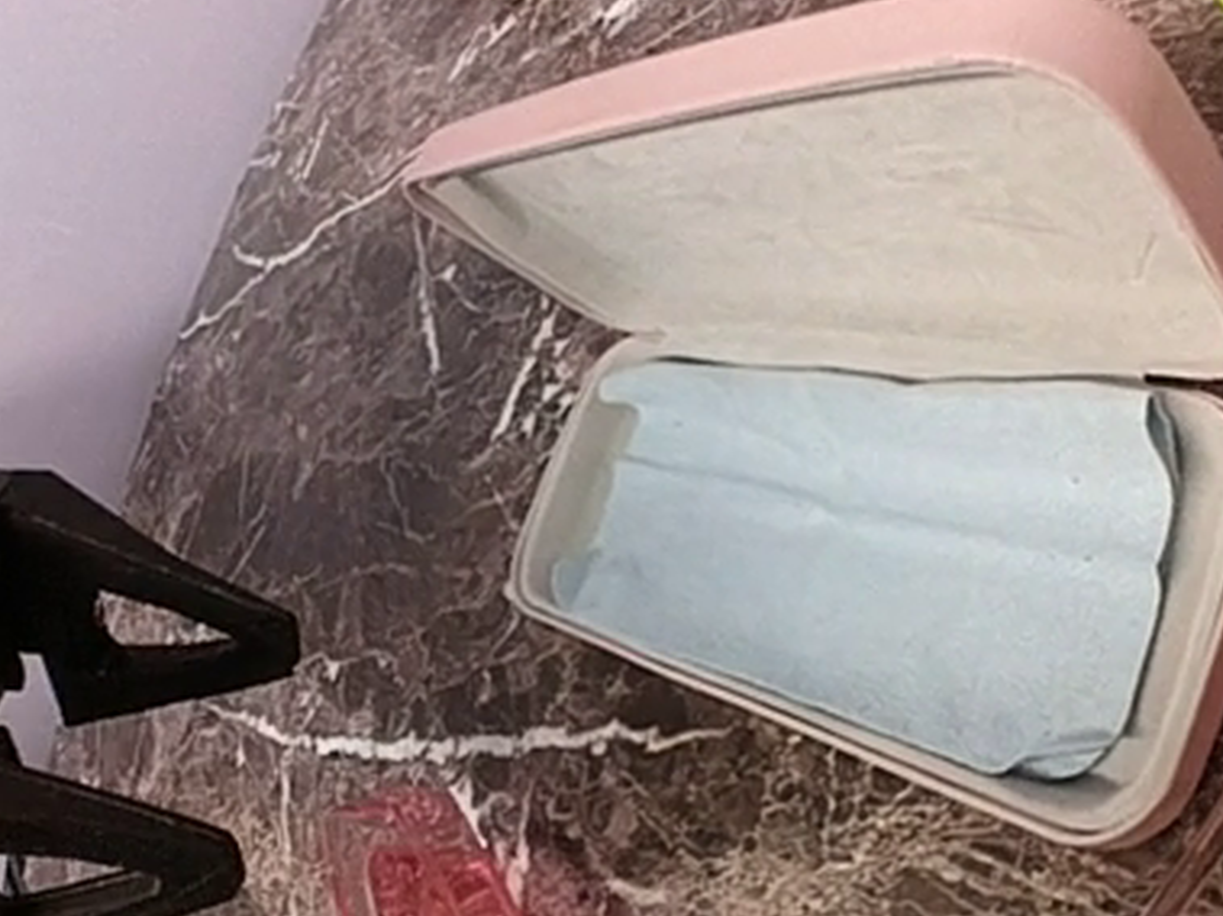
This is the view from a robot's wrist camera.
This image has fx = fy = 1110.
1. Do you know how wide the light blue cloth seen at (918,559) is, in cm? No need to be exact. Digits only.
6
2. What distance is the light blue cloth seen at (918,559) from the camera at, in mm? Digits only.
191
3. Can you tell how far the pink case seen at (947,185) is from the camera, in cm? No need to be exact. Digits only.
15
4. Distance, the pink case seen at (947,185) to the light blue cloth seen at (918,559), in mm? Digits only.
66
